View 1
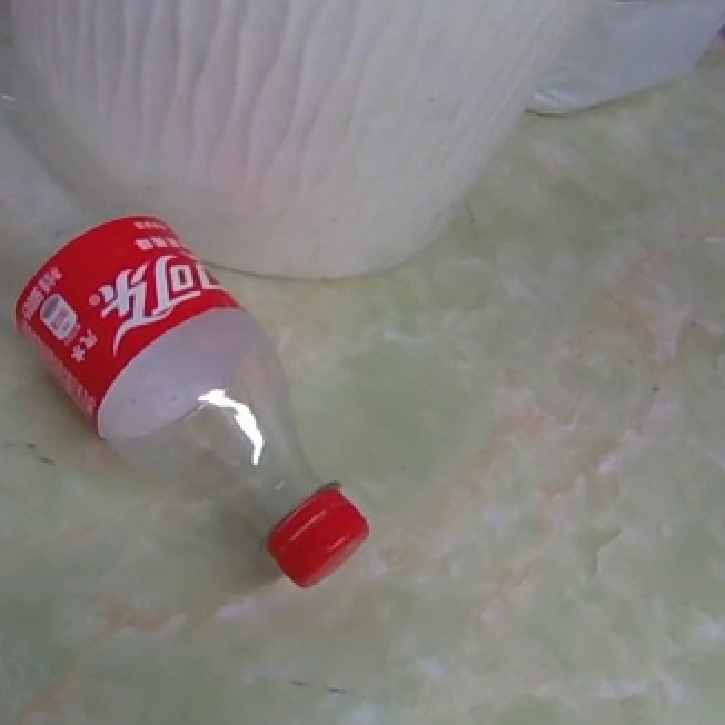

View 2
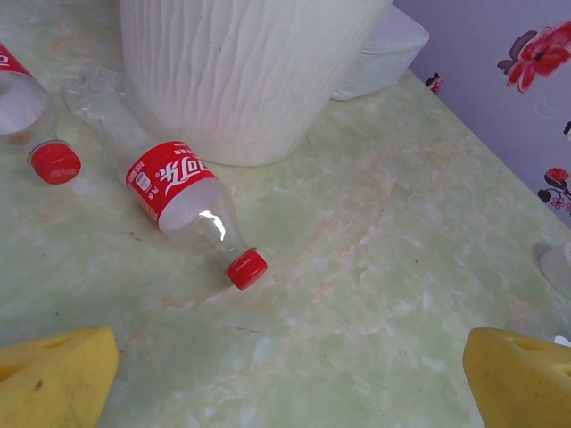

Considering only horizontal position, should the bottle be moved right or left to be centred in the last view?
right
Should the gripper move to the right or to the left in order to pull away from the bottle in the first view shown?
right
